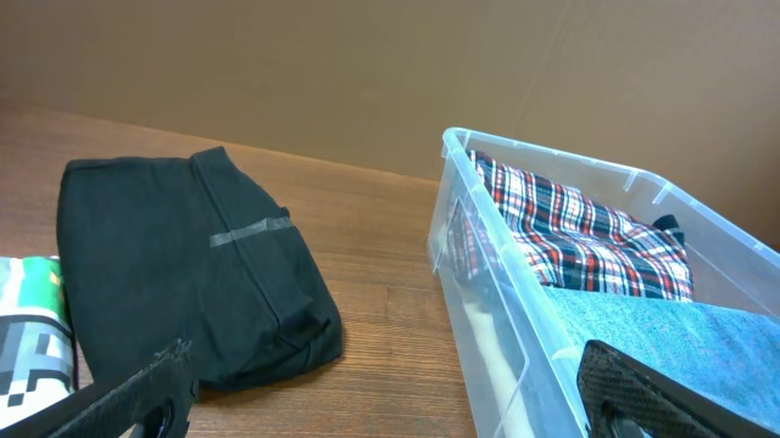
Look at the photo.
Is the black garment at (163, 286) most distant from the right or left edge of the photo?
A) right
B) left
A
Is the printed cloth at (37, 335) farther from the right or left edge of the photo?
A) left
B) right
B
